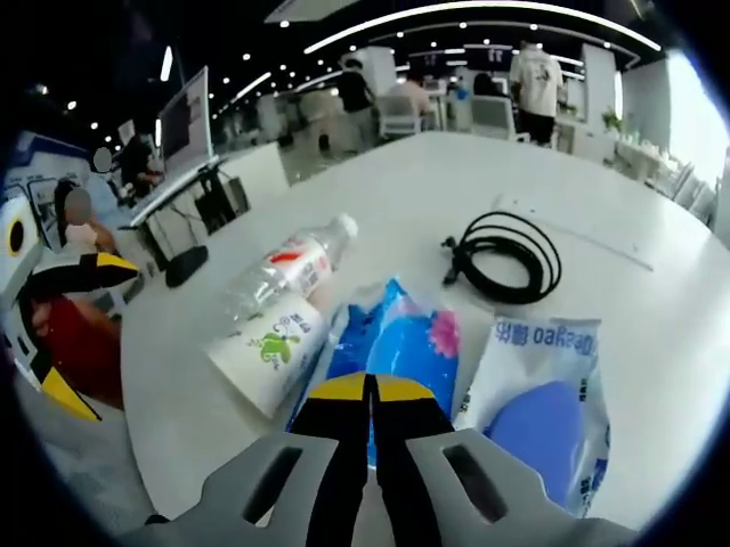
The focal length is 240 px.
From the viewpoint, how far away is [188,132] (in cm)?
40.6

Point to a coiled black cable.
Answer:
[503,255]

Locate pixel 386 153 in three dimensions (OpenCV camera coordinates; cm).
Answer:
(4.8, -33.9, 64.7)

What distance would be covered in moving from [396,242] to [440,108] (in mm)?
3429

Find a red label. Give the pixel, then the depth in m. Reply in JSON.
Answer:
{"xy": [286, 270], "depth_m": 0.205}

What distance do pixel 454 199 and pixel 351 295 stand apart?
9.26 inches

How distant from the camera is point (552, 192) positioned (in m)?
0.343

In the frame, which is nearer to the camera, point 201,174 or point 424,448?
point 424,448

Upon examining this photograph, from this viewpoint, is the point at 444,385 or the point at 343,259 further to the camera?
the point at 343,259

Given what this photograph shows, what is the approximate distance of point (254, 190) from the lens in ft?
5.431

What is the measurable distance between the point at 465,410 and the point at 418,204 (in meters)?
0.302

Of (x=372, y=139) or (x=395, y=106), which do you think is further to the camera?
(x=372, y=139)

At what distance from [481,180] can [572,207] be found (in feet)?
0.596

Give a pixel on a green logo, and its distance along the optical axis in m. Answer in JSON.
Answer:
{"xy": [269, 350], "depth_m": 0.133}

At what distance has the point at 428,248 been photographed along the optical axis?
0.271 m

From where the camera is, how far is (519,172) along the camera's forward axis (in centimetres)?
42.4

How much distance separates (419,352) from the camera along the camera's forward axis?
0.150m

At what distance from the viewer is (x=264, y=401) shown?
120 mm

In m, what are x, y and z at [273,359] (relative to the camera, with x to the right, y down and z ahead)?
(-0.058, 0.054, 0.131)

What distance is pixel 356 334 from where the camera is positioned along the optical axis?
157 mm
